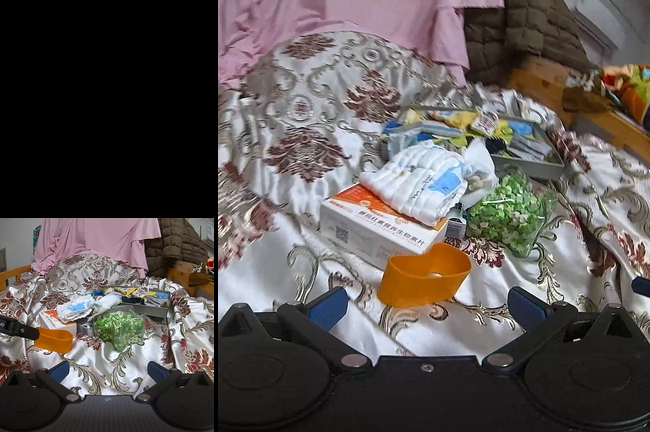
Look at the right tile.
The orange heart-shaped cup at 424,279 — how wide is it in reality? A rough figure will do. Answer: 50 millimetres
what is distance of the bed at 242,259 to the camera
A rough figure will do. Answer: 183 millimetres
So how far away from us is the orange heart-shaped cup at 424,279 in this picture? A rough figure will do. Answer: 208 millimetres
